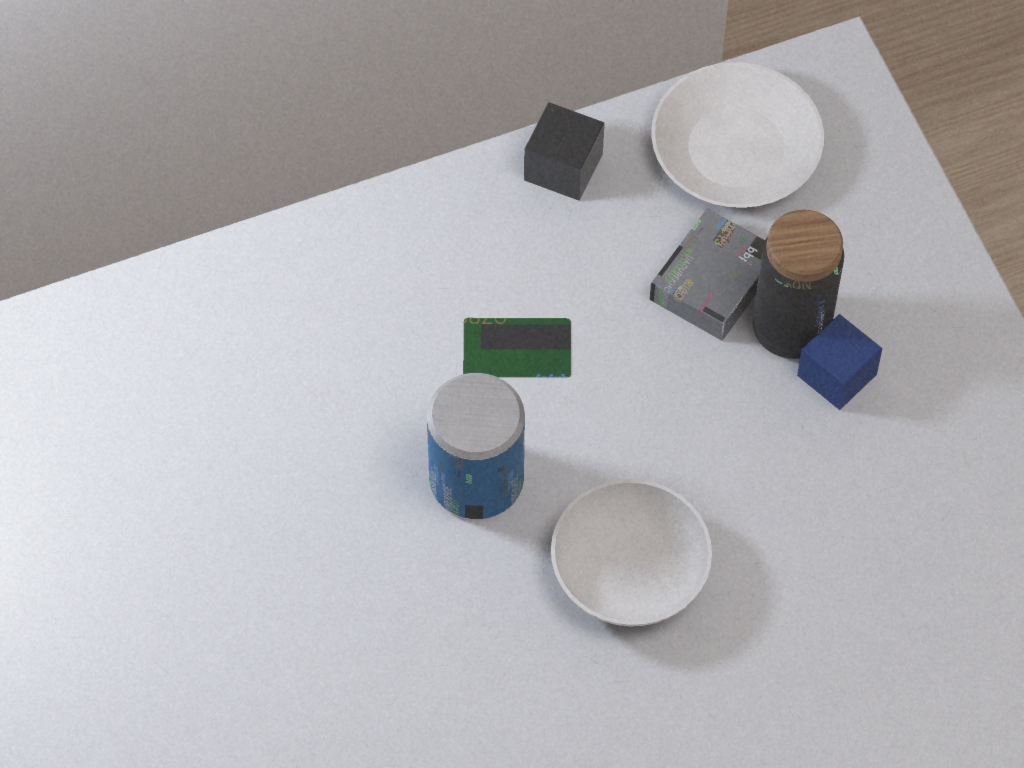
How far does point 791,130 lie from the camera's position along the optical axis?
2.702 metres

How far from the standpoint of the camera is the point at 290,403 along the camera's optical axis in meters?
2.587

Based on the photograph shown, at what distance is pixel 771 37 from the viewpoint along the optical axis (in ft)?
12.212

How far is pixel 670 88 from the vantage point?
270.4 centimetres

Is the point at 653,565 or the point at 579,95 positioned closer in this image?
the point at 653,565

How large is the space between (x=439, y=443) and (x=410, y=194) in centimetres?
30.7

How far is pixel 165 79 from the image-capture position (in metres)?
2.914

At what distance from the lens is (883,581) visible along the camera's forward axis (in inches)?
99.02

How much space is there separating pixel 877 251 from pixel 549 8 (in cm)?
53.5

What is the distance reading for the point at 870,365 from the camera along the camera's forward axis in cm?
256.9

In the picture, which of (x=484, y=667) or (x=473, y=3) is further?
(x=473, y=3)

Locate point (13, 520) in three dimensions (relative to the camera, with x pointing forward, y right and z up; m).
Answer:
(2.537, -0.387, -0.106)

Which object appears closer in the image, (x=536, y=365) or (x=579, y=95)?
(x=536, y=365)

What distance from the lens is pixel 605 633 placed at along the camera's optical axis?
249.3cm

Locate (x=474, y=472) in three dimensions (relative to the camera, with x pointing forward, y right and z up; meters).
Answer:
(2.464, -0.028, -0.067)

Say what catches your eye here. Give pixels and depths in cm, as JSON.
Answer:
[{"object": "plate", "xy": [737, 134], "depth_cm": 270.6}, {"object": "box", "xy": [710, 275], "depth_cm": 261.3}]

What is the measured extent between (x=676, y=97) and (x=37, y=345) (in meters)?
0.563

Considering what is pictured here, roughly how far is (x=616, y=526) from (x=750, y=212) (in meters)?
0.311
